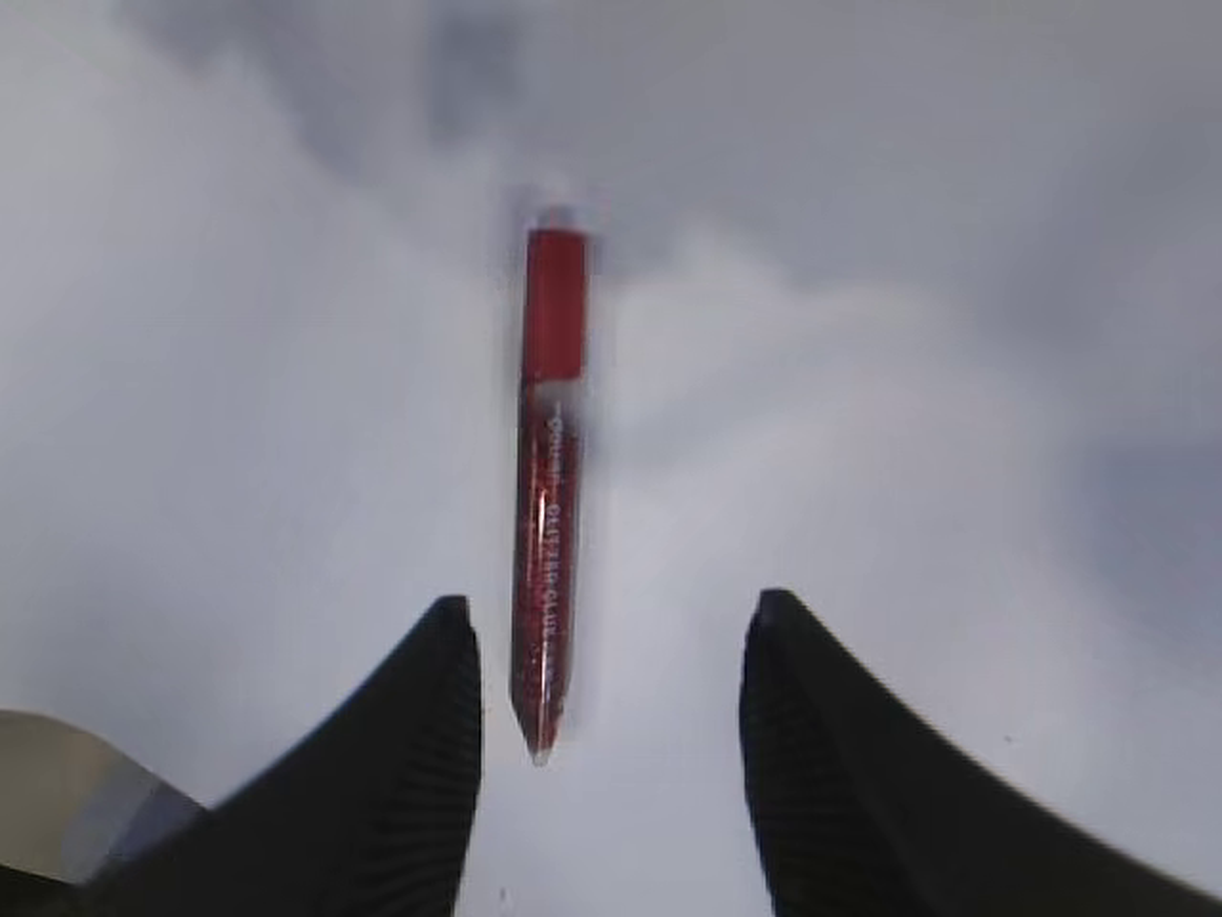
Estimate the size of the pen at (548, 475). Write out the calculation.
Actual span ≈ 13.5 cm
Endpoints: (537, 761), (559, 205)
Span in pixels = √((559 − 537)² + (761 − 205)²) = 556 px
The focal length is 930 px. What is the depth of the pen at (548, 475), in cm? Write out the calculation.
Depth = focal length × actual span ÷ span in pixels = 930 × 13.5 ÷ 556 = 22.6 cm
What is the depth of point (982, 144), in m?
0.198
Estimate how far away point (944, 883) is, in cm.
6.2
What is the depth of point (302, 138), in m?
0.220
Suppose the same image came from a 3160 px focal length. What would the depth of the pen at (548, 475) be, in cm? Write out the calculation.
Depth = focal length × actual span ÷ span in pixels = 3160 × 13.5 ÷ 556 = 76.7 cm
